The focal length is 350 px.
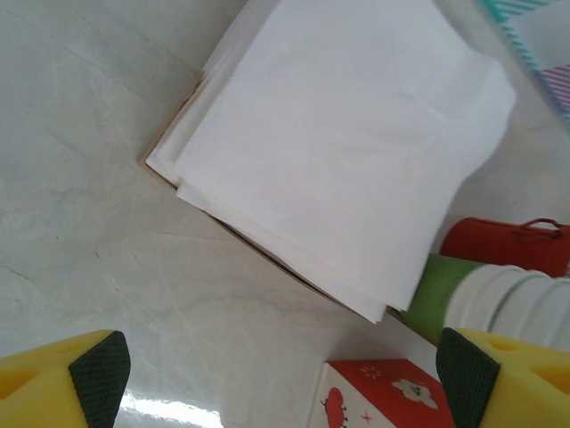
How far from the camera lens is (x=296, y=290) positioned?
0.302m

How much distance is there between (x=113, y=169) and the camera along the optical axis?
0.746 ft

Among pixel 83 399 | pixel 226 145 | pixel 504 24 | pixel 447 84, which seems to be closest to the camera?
pixel 83 399

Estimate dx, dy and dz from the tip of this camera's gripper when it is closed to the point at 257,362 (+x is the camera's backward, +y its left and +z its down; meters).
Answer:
(-0.203, 0.020, 0.090)

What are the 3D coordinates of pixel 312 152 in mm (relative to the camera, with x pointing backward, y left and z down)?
(-219, -20, -39)

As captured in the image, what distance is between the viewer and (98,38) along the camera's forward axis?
21.3 centimetres

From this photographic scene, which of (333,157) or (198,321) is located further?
(198,321)

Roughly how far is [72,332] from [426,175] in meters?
0.272

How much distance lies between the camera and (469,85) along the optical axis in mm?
259

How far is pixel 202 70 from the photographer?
0.243m

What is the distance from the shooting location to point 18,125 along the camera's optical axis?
7.96 inches

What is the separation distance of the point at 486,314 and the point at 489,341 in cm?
17.0

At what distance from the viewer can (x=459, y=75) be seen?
0.840ft

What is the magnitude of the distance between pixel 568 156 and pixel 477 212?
0.612 ft

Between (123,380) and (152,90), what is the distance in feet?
0.633

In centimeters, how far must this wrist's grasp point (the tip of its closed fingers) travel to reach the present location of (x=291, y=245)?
13.2

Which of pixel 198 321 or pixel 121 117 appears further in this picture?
pixel 198 321

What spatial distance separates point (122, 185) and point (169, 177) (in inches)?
2.46

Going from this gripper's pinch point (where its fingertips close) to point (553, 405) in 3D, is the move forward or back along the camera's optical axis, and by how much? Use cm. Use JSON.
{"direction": "back", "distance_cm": 3.6}

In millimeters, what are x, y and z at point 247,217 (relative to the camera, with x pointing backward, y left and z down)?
(-207, 19, 1)

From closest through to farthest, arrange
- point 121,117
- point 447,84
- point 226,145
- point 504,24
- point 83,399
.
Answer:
point 83,399
point 226,145
point 121,117
point 447,84
point 504,24

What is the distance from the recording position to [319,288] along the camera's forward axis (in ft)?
0.805

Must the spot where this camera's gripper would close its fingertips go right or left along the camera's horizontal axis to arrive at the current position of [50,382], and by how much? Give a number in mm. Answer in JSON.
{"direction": "left", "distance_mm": 43}

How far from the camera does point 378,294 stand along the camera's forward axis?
259 mm

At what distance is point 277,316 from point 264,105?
17.7 centimetres

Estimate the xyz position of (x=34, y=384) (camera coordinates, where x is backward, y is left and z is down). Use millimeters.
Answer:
(-63, 45, 31)
